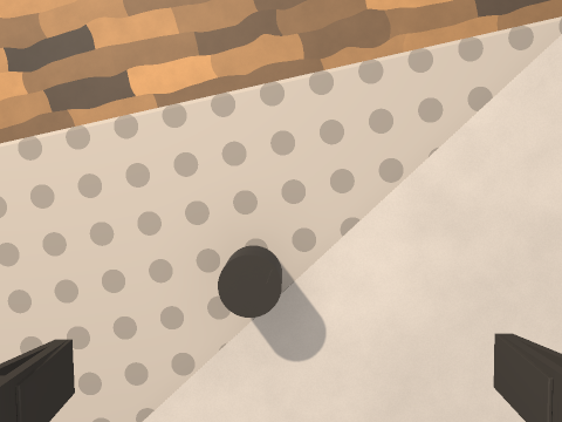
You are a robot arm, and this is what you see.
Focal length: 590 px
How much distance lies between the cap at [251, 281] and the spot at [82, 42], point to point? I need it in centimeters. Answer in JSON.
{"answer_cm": 103}
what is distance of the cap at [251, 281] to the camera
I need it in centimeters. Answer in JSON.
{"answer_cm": 28}
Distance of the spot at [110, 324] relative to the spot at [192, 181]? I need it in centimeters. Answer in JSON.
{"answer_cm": 9}
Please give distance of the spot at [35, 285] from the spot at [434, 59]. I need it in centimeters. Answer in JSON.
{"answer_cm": 24}
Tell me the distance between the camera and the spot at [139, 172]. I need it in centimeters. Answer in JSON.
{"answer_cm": 31}
